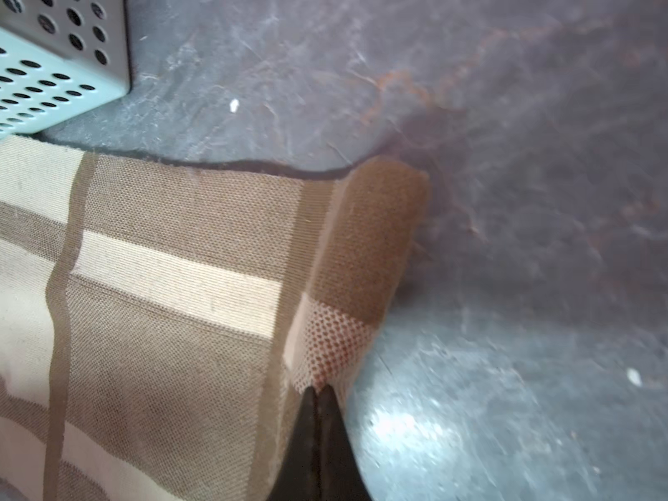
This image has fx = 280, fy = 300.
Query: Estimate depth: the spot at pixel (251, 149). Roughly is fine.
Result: Roughly 17 centimeters
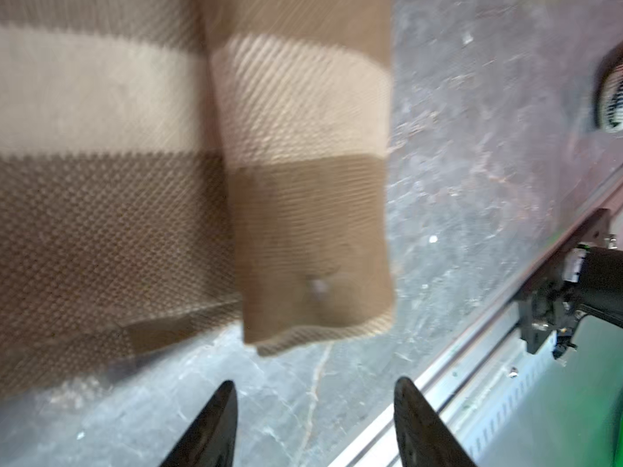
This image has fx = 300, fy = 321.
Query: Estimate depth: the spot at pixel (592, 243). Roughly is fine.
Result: Roughly 33 centimeters
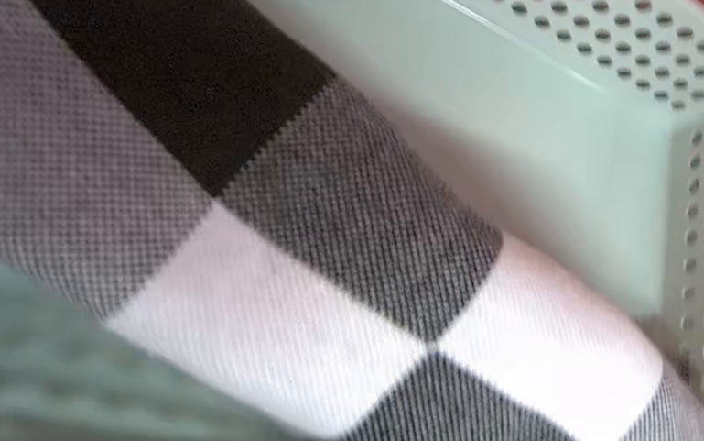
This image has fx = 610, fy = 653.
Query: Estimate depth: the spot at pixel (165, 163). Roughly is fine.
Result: Roughly 20 centimeters
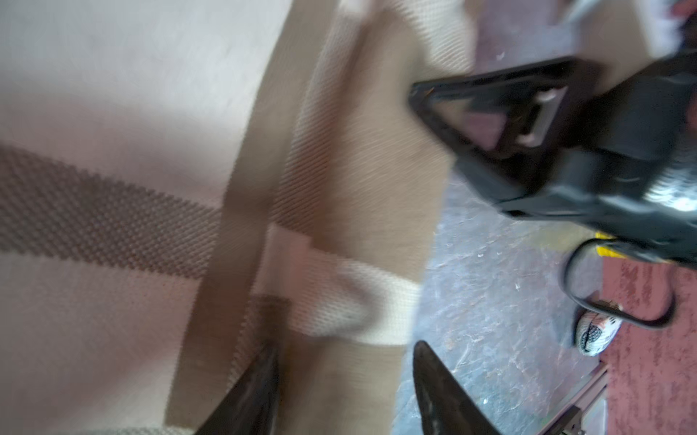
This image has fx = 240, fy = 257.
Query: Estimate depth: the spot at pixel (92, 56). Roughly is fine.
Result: Roughly 8 centimeters
